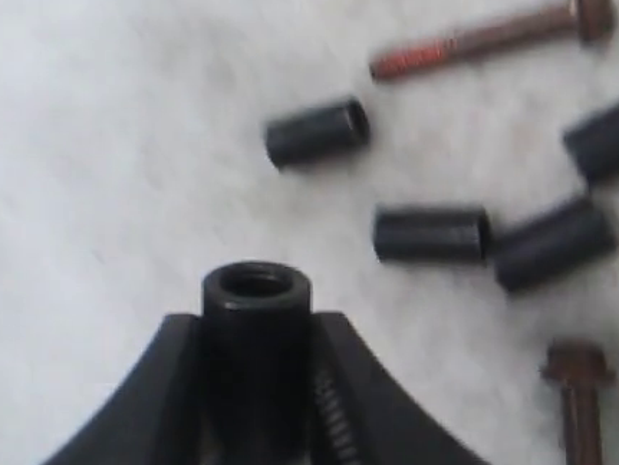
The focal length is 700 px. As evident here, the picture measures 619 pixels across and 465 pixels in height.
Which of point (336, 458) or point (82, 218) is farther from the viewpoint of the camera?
point (82, 218)

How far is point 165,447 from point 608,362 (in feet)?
0.581

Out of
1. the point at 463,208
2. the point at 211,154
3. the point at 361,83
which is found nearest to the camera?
the point at 463,208

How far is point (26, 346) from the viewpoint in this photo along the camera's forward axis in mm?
318

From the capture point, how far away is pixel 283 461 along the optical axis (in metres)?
0.116

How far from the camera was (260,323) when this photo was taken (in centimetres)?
10.6

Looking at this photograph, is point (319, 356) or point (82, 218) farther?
point (82, 218)

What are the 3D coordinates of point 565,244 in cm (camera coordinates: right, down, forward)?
(7.3, 0.3, 21.0)

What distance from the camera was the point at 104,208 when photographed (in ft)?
0.977

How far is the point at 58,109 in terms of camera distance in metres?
0.306

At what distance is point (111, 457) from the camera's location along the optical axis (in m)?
0.075

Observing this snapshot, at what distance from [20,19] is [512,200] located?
0.761 ft

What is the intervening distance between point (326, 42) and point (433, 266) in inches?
3.44

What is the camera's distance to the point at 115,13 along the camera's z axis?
289mm

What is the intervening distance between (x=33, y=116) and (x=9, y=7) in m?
0.054

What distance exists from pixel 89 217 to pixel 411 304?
14.5cm

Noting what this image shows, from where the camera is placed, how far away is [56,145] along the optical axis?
1.010 ft

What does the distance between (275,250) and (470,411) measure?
0.086 metres

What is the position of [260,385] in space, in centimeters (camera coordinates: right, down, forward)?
(-0.8, 2.3, 11.0)

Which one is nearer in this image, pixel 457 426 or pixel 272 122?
pixel 457 426

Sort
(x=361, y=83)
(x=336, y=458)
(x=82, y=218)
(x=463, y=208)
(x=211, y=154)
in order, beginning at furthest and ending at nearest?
(x=82, y=218) → (x=211, y=154) → (x=361, y=83) → (x=463, y=208) → (x=336, y=458)

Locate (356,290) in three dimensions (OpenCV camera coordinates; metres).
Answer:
(0.016, 0.020, 0.253)

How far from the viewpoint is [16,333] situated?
0.321 m
